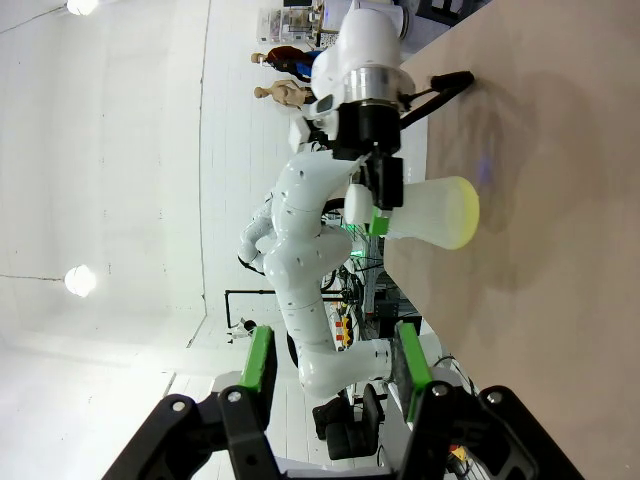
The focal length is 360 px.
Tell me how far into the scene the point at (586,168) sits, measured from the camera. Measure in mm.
295 millimetres

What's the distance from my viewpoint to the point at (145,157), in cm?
371.2 centimetres

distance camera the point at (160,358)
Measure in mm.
3230 millimetres

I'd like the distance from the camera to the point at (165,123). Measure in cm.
367.3 centimetres

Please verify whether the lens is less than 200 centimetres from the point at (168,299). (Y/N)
N

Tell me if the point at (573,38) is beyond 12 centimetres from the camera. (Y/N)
Y

